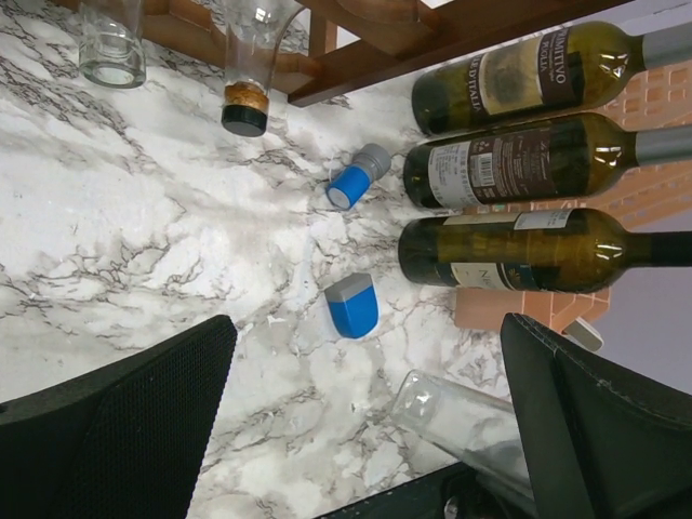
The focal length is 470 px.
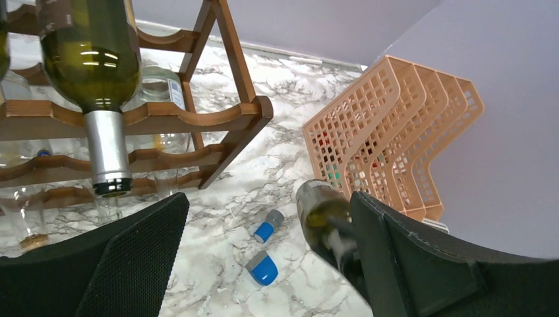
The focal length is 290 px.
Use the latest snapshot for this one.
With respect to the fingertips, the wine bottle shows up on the left side of the frame.
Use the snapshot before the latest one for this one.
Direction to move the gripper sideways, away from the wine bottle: left.
